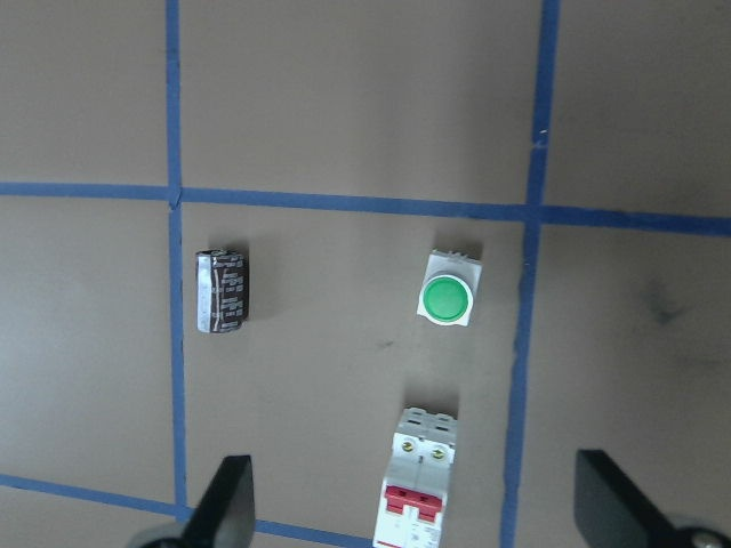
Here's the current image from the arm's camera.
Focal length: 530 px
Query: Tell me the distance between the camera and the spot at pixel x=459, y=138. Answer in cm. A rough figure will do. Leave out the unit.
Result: 32
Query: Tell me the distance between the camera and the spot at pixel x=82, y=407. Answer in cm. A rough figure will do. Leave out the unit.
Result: 40
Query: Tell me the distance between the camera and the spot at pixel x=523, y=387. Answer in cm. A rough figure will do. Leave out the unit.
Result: 33
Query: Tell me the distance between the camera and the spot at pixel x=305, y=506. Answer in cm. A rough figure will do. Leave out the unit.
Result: 38
